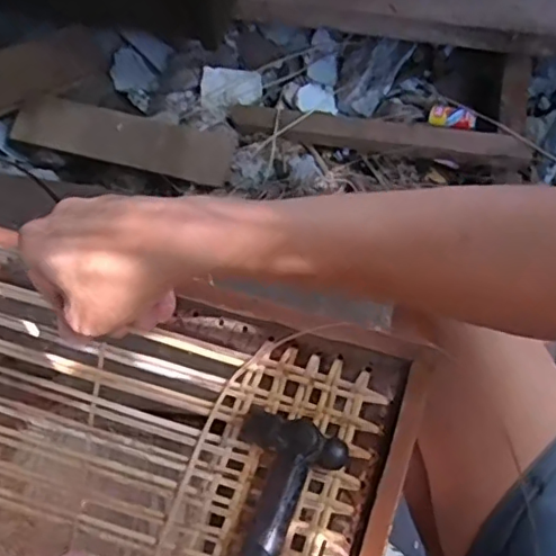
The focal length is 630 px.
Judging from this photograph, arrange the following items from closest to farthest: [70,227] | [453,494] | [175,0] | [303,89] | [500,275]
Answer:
[500,275]
[70,227]
[453,494]
[175,0]
[303,89]

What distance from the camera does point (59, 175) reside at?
1.220m

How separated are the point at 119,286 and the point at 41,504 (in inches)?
5.64

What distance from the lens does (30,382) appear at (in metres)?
0.391

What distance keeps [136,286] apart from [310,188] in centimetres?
86.6

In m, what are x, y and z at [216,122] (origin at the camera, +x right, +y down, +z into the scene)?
(-0.113, -0.291, 1.218)

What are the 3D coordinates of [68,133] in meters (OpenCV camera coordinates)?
(-0.378, -0.260, 1.198)

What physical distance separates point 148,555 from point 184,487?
39 millimetres

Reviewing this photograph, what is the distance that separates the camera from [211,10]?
44.09 inches

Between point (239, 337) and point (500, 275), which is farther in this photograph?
point (239, 337)

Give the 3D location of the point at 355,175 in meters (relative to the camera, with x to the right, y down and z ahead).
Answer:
(0.141, -0.185, 1.143)

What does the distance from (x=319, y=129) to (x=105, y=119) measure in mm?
393

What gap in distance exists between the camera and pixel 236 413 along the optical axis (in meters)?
0.369

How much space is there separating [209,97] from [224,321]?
0.973m

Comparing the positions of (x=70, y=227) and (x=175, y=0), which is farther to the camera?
(x=175, y=0)

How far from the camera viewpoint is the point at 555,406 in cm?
45.5

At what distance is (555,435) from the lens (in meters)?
0.443

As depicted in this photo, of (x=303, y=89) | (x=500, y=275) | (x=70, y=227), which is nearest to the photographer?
(x=500, y=275)

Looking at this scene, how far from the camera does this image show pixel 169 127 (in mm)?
1190

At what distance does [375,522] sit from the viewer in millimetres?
334

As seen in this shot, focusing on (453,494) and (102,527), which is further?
(453,494)

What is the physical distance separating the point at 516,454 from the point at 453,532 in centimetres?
9.3

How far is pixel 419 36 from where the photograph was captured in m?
1.158
